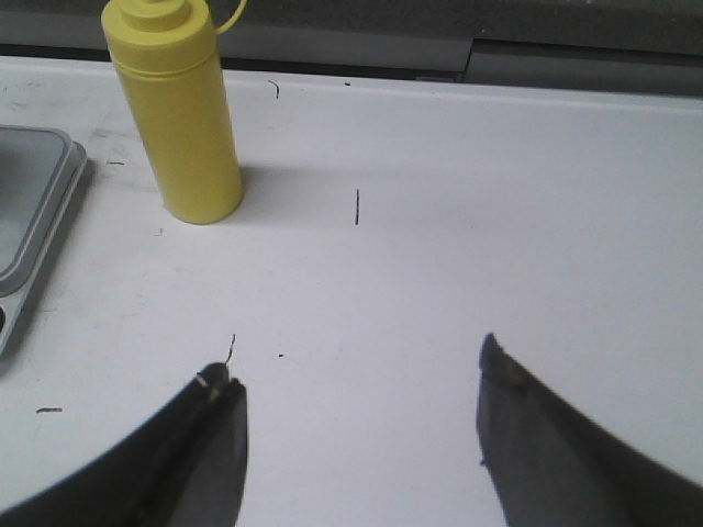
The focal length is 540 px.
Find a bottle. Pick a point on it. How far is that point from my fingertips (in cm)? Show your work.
Where the fingertips would meet: pixel (362, 399), depth: about 11.7 cm
Bottle: pixel (162, 41), depth: about 29.8 cm
Ahead = object depth - fingertip depth = 29.8 - 11.7 = 18.1 cm
Right of the fingertips: about -10.5 cm
Down from the fingertips: about -14.6 cm
Distance = sqrt(ahead^2 + right^2 + down^2) = sqrt(18.1^2 + (-10.5)^2 + (-14.6)^2) = 25.5 cm
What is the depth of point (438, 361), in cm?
37.4
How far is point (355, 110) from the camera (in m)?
0.515
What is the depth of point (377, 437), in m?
0.342
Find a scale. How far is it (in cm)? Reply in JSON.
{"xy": [45, 165], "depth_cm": 40.8}
